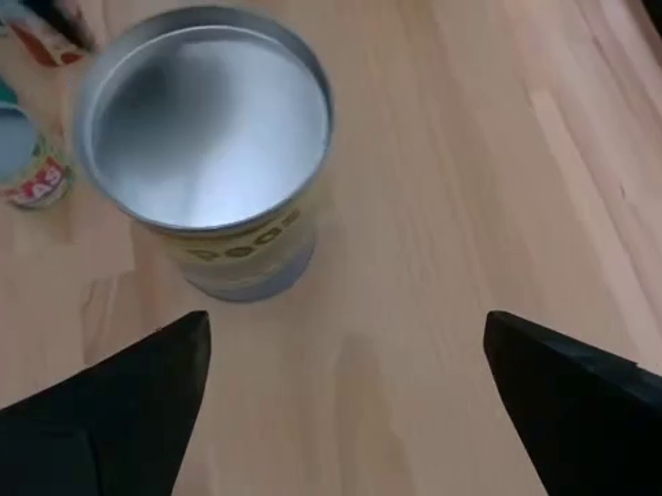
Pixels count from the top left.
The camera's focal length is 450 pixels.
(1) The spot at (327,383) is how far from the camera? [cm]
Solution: 18.9 cm
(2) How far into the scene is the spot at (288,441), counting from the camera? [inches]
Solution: 7.1 in
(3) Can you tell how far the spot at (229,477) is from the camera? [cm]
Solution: 17.4 cm
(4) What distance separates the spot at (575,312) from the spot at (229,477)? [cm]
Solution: 30.4 cm
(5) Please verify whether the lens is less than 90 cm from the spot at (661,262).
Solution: yes
